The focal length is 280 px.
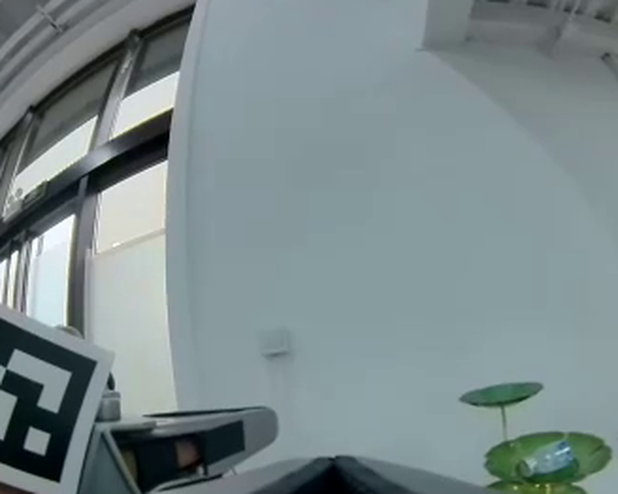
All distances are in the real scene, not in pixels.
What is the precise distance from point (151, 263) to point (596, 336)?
196.8 cm

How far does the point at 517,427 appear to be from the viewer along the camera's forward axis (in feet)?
1.914

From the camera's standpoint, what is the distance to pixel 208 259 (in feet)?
3.229

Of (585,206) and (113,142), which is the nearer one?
(585,206)

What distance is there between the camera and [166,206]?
1098 mm

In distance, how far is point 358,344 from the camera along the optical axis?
0.776 metres

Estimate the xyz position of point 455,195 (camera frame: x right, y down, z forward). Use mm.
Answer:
(472, -186, 879)

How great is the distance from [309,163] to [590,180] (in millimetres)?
1070

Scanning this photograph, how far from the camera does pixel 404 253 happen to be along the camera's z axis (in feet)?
2.766

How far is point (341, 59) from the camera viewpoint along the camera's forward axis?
3.999 ft

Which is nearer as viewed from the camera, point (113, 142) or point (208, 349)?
point (208, 349)

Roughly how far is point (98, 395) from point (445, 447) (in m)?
0.859

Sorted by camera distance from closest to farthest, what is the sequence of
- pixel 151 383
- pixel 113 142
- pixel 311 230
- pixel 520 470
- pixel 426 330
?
pixel 520 470
pixel 426 330
pixel 311 230
pixel 151 383
pixel 113 142

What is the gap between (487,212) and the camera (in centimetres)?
83.7

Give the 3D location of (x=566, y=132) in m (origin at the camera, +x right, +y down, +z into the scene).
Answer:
(1.010, -0.525, 0.895)

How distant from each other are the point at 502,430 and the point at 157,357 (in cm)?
148.2

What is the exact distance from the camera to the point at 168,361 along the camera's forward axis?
48.82 inches

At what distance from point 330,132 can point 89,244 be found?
164.1 cm

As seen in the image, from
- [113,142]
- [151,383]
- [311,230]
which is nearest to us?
[311,230]

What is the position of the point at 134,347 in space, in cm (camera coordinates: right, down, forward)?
(-92.4, 48.3, 131.8)

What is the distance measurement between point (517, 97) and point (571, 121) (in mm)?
259

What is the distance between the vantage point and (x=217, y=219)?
1.033 meters
